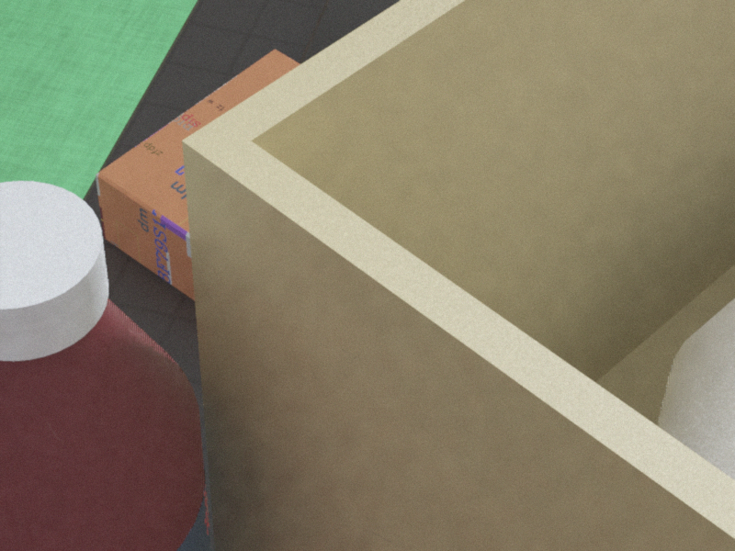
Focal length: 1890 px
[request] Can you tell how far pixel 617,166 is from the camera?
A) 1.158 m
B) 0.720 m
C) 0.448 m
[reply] C
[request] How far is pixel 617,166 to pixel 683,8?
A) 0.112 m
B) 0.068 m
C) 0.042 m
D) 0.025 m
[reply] C
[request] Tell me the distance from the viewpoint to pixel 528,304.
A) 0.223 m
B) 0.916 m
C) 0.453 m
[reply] C
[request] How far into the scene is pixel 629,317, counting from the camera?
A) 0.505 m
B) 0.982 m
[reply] A
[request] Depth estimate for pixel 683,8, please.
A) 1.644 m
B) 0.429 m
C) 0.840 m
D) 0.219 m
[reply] B
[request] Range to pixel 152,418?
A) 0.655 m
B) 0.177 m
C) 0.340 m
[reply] C
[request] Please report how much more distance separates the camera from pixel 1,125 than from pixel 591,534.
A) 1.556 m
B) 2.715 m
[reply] A
